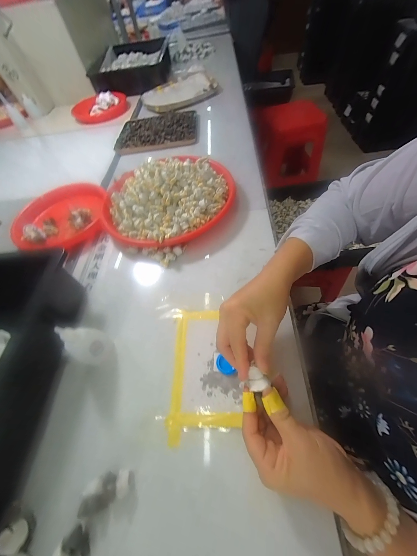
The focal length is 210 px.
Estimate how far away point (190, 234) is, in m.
0.431
